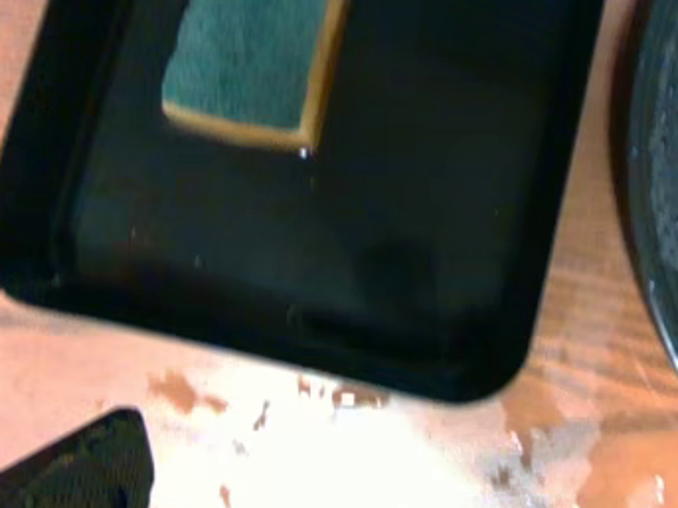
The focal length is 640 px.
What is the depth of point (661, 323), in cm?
24.7
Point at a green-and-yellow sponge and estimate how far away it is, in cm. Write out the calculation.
Pixel: (265, 8)
Edges: (188, 0), (338, 34)
Size in pixels = √((338 − 188)² + (34 − 0)²) = 154 px
Real size ≈ 5.5 cm
Depth = focal length × real size ÷ size in pixels = 640 × 5.5 ÷ 154 = 22.9 cm
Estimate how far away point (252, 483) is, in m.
0.245
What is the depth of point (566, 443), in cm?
25.4
